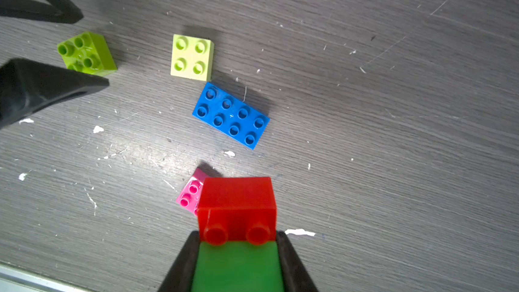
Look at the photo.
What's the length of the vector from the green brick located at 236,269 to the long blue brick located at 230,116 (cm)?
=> Roughly 12.1 cm.
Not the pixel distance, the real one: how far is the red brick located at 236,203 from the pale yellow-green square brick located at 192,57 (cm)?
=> Looks like 13.1 cm.
